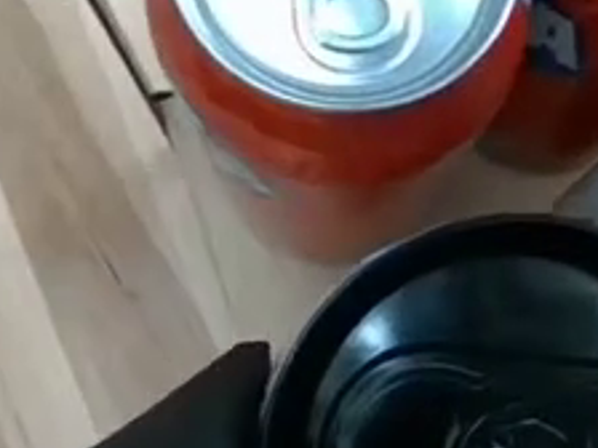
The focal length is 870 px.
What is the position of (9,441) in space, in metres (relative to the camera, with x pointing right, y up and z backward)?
(-0.088, -0.067, -0.284)

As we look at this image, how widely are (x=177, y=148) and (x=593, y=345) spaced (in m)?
0.23

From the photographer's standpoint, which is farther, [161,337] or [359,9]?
[161,337]

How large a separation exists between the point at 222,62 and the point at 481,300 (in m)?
0.06

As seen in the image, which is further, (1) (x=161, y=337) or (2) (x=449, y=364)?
(1) (x=161, y=337)

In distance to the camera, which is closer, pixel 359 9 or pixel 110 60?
pixel 359 9

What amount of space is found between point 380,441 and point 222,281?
0.673ft

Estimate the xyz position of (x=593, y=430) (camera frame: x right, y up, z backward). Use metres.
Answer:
(0.030, -0.021, -0.085)

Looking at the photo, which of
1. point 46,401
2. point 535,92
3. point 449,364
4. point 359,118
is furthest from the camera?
point 46,401

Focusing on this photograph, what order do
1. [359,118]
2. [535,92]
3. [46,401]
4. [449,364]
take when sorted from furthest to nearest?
[46,401] → [535,92] → [359,118] → [449,364]

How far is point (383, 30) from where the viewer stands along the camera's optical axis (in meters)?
0.13

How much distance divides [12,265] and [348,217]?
15.8cm

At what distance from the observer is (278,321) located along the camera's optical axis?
28.8cm

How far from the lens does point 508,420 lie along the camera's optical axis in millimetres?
86

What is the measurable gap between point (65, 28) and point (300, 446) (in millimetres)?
249

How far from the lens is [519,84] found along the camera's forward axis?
188mm

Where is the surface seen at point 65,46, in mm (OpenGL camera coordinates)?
(-77, 60, -308)

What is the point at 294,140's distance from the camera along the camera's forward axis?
0.448 ft

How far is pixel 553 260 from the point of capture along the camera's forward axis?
0.09m

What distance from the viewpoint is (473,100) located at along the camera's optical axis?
135mm

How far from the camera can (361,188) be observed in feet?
0.49

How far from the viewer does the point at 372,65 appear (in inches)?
5.12
